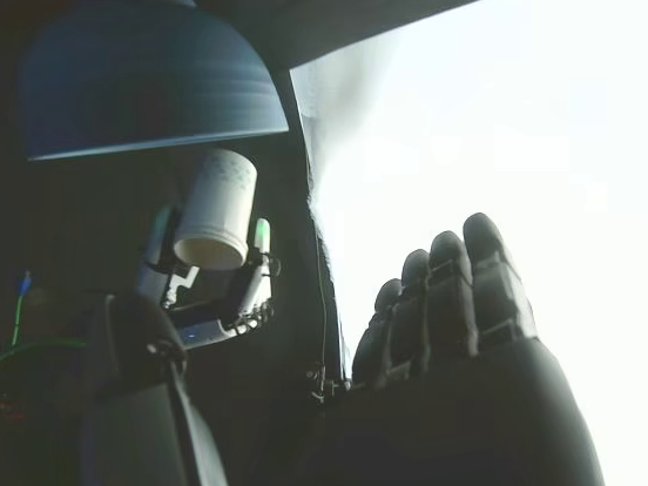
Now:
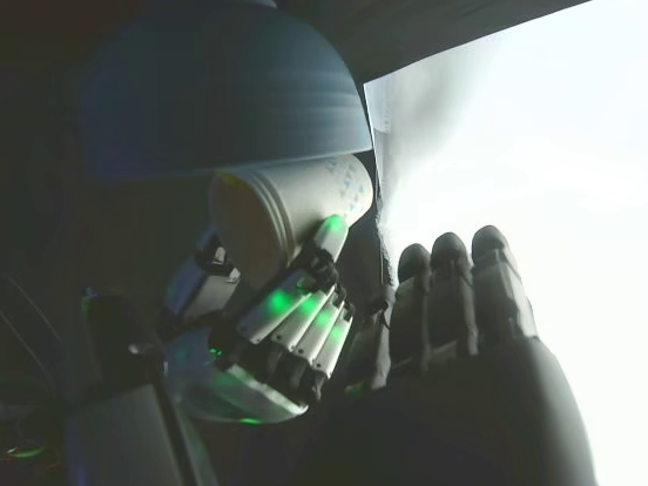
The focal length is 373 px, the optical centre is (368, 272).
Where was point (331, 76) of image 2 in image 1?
[247, 68]
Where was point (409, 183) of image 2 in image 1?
[335, 165]
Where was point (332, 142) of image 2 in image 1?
[249, 123]
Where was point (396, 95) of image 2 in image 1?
[319, 82]
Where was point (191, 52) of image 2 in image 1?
[122, 46]
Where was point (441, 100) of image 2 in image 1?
[359, 86]
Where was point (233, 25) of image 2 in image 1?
[157, 23]
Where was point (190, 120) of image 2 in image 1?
[126, 104]
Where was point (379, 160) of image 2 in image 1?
[309, 143]
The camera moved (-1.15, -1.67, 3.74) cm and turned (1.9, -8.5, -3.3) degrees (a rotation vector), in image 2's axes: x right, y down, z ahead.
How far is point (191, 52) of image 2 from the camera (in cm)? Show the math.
Same point in image 1: (122, 46)
Lens distortion: too large to triangulate
Estimated depth ≈ 12.3 cm
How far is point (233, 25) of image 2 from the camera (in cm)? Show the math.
Same point in image 1: (157, 23)
Lens distortion: too large to triangulate
Estimated depth ≈ 12.8 cm
